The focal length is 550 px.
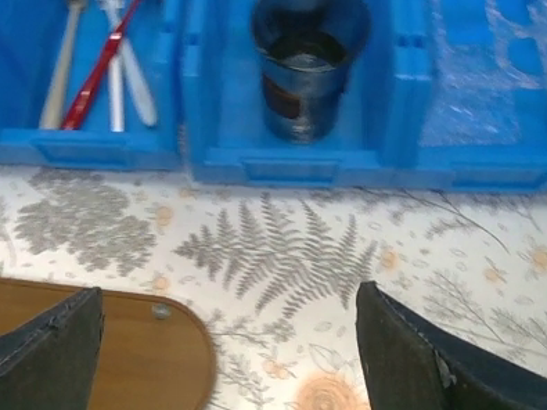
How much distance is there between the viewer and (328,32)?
42.5cm

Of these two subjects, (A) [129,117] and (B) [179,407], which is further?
(A) [129,117]

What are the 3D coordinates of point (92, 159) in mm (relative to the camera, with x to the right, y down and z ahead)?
(-144, -36, 424)

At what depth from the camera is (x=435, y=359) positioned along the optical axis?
95 mm

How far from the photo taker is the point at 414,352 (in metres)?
0.104

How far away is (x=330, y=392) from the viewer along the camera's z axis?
386 millimetres

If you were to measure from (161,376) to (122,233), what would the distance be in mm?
127

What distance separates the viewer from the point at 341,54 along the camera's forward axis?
1.378 feet

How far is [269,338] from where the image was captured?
40.1 centimetres

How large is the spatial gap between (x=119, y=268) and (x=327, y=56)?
0.758 feet

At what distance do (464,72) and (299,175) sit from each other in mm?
136

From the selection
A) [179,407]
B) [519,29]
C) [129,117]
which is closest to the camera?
[179,407]

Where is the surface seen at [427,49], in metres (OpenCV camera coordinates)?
(0.101, -0.103, 0.374)

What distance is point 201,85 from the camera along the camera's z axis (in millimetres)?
381

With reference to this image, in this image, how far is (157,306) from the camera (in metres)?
0.382

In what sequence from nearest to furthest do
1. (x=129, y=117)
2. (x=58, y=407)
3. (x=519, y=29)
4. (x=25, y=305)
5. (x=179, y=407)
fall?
(x=58, y=407)
(x=179, y=407)
(x=25, y=305)
(x=519, y=29)
(x=129, y=117)

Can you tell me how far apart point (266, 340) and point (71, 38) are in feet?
1.086

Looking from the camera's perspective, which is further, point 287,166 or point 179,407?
point 287,166

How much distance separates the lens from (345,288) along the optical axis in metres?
0.418

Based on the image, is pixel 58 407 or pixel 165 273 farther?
pixel 165 273

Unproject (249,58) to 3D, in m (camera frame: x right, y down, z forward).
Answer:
(-0.022, -0.133, 0.502)

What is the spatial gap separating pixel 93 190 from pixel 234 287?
0.147 metres

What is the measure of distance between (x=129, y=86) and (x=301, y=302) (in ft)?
0.797
